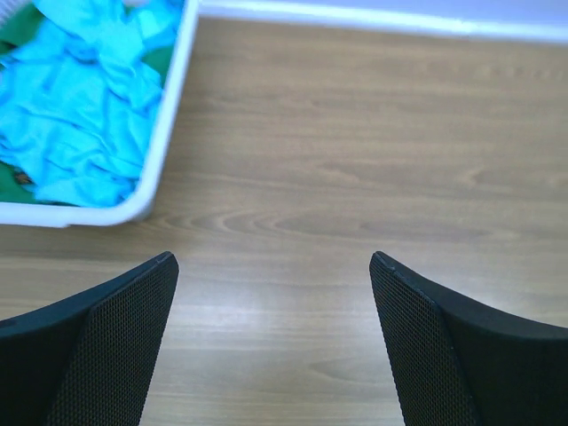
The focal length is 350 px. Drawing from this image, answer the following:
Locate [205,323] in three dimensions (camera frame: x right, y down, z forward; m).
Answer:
(-0.081, 0.106, 0.345)

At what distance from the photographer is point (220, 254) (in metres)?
0.371

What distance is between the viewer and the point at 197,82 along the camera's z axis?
0.450 m

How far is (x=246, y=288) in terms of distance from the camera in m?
0.360

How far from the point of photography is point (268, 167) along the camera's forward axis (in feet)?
1.348

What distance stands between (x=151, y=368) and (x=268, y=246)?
25.7 centimetres

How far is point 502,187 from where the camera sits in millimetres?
418

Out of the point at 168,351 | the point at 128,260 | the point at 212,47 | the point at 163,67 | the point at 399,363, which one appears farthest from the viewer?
the point at 212,47

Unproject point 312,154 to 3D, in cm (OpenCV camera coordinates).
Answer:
(3.2, -7.5, 42.0)

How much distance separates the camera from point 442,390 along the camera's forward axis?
82mm

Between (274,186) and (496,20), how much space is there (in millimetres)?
431

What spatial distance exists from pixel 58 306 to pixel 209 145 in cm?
34.7

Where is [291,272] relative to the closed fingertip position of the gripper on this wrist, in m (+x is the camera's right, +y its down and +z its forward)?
(0.012, 0.039, 0.219)

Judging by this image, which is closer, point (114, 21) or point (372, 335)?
point (372, 335)

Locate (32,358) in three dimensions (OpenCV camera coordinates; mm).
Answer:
(-49, 27, 66)

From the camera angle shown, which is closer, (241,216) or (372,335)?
(372,335)

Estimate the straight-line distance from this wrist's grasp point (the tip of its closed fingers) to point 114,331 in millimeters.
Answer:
69

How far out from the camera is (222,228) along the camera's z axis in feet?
1.252

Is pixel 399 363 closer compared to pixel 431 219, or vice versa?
pixel 399 363

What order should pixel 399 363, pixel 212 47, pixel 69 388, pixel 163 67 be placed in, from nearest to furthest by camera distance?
pixel 69 388, pixel 399 363, pixel 163 67, pixel 212 47

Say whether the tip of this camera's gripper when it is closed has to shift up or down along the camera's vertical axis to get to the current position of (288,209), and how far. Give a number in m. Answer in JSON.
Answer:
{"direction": "up", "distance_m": 0.028}

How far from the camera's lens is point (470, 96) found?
0.466m

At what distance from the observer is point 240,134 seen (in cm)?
42.5

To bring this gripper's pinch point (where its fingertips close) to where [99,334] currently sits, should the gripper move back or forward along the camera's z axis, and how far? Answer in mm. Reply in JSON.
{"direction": "back", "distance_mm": 60}

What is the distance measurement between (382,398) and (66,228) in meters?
0.370

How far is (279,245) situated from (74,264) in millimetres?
214

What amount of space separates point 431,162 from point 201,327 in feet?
1.071
